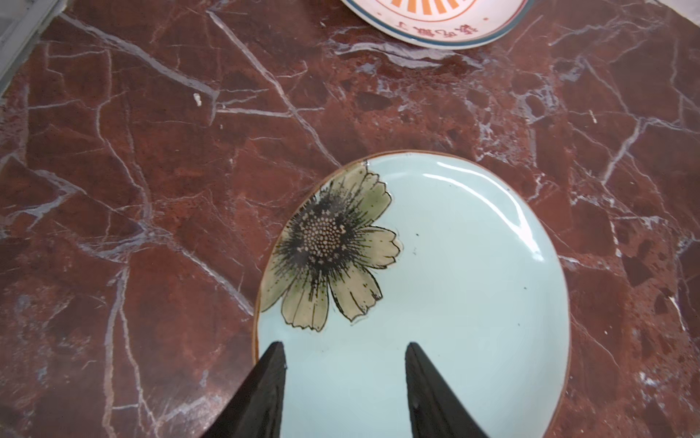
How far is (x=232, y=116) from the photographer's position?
0.17 metres

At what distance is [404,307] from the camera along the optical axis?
0.16 meters

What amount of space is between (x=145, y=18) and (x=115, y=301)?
173 mm

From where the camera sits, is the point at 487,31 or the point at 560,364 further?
the point at 487,31

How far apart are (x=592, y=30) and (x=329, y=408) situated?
0.37 m

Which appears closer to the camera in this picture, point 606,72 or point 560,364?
point 560,364

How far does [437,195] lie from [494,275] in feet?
0.21

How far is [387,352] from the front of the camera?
0.15 metres

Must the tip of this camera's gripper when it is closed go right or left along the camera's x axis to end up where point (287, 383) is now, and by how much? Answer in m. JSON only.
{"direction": "left", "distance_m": 0.034}

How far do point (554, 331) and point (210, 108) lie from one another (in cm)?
26.6

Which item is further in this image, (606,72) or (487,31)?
(606,72)

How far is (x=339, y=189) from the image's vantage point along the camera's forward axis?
0.491 feet

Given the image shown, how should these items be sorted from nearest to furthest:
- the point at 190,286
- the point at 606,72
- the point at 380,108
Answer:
the point at 190,286, the point at 380,108, the point at 606,72

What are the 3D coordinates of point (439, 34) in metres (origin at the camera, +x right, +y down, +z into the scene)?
(0.068, -0.129, 0.184)

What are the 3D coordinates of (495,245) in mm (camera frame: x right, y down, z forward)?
(101, 18, 169)

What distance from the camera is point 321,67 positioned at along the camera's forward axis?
0.18m

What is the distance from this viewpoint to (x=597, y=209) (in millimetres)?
203

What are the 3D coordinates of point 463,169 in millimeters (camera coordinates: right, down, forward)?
(76, -30, 162)

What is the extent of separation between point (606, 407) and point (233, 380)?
10.46 inches

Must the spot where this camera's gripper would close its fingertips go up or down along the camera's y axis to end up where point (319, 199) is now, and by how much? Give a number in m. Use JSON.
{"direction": "up", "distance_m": 0.061}

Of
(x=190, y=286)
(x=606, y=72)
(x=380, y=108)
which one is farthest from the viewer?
(x=606, y=72)

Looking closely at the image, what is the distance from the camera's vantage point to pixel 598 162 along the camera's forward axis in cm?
21.0

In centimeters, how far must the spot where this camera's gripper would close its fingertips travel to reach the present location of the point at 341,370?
6.2

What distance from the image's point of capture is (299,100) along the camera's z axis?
0.17 metres

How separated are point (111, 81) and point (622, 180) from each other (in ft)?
1.30

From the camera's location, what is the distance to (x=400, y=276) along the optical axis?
161 mm

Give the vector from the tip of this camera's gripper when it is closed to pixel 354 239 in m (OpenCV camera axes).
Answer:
(0.004, -0.037, 0.063)
